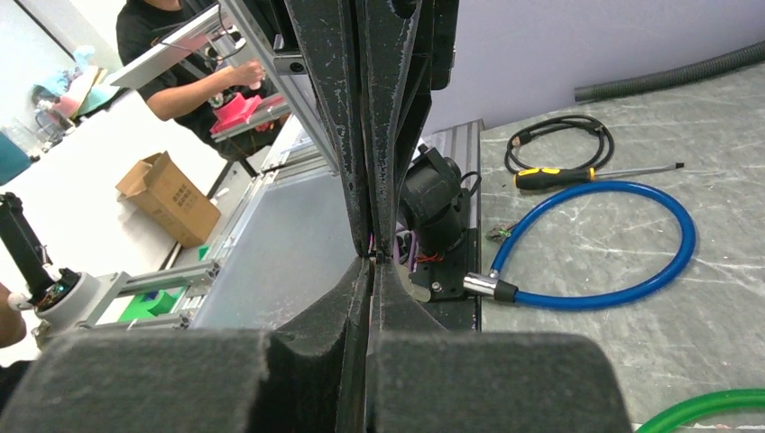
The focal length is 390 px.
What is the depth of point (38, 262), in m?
0.761
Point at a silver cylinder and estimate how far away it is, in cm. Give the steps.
Pixel: (479, 284)
Edge pixels: (463, 279), (494, 289)
Span in the image = sqrt((494 - 463)^2 + (289 - 279)^2) = 33 px
Real span ≈ 3.8 cm
Depth = focal length * real span / span in the image = 390 * 3.8 / 33 = 44.9 cm
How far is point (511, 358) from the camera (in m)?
0.032
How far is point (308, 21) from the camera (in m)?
0.116
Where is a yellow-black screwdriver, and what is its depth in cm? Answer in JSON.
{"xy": [535, 179], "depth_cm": 54.0}
